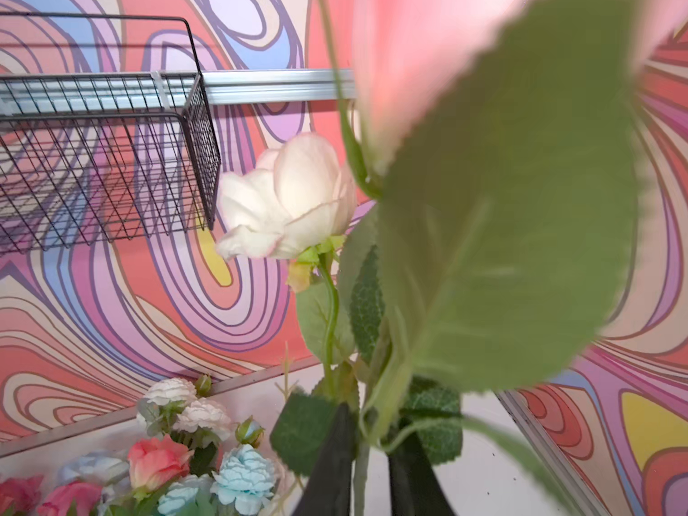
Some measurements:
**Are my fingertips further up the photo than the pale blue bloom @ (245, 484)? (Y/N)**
Y.

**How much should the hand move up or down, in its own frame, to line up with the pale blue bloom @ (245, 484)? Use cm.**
Approximately 28.2 centimetres down.

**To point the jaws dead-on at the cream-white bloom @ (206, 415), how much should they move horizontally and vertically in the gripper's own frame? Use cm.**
It's 22.4 centimetres left and 31.5 centimetres down.

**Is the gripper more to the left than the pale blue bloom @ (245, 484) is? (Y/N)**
N

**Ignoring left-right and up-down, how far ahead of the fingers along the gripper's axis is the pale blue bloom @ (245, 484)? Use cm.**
About 12.5 centimetres.

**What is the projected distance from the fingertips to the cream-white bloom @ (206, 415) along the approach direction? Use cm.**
Approx. 22.7 centimetres.

